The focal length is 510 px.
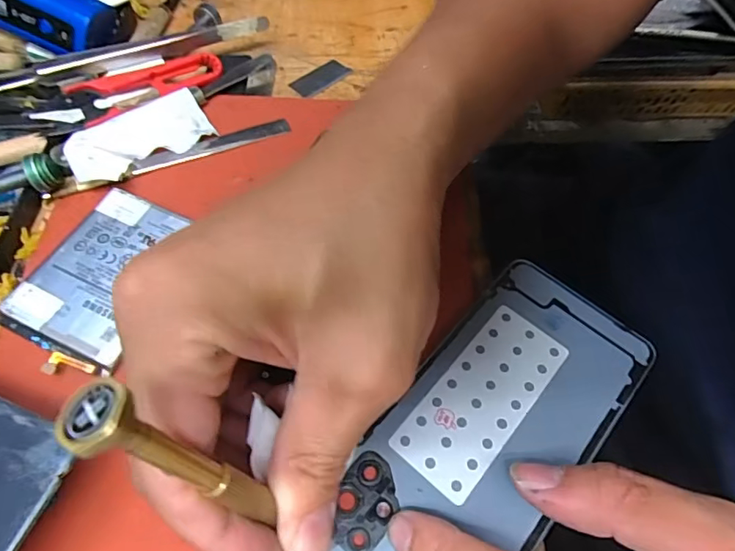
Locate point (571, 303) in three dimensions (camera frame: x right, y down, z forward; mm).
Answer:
(91, 13, 227)

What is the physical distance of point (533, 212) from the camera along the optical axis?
396 millimetres

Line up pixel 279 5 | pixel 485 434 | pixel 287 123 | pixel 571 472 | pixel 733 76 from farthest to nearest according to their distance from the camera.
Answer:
pixel 733 76 → pixel 279 5 → pixel 287 123 → pixel 485 434 → pixel 571 472

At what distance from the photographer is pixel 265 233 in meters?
0.126

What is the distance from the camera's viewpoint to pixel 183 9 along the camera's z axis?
0.346 metres

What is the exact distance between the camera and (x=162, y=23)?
1.064 feet

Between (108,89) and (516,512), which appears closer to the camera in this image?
(516,512)

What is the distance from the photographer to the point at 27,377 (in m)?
0.203

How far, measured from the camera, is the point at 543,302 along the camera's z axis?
0.747 feet

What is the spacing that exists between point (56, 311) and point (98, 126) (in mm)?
102

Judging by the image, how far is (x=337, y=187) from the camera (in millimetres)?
136

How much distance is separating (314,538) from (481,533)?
0.220 ft

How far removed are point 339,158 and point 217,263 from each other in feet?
0.154

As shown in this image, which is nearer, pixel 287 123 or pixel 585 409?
pixel 585 409

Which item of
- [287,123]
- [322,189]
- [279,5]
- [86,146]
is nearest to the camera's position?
[322,189]

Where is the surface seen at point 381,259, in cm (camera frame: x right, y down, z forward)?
(0.4, -0.4, 13.1)

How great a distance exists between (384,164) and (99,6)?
0.812 ft

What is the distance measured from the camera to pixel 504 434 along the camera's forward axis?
196mm

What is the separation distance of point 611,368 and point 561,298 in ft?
0.117

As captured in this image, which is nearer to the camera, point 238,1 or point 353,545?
point 353,545

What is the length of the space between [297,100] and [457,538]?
0.239 metres

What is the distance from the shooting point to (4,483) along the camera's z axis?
15.4cm

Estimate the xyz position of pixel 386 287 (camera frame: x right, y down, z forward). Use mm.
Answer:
(5, 3, 131)
